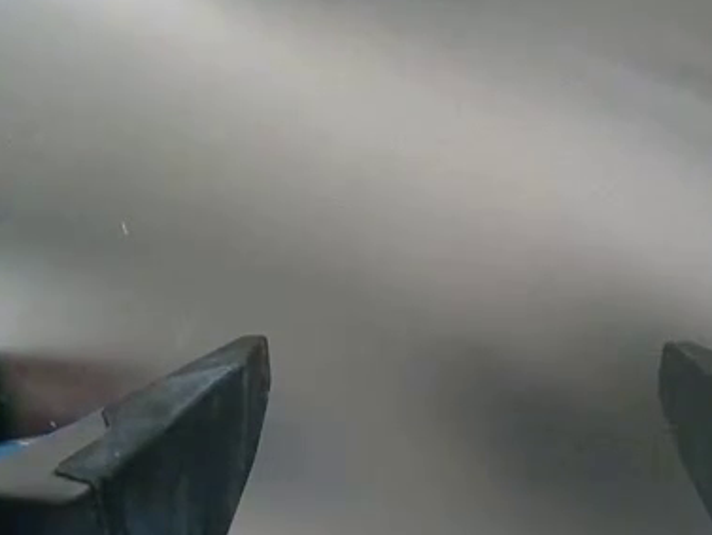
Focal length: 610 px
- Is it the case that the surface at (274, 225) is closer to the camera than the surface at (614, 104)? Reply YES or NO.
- NO
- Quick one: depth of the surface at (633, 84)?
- 15.9 centimeters
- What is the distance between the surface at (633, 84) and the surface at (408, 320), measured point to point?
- 9.1 centimeters
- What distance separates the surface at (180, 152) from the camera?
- 22.1 centimeters
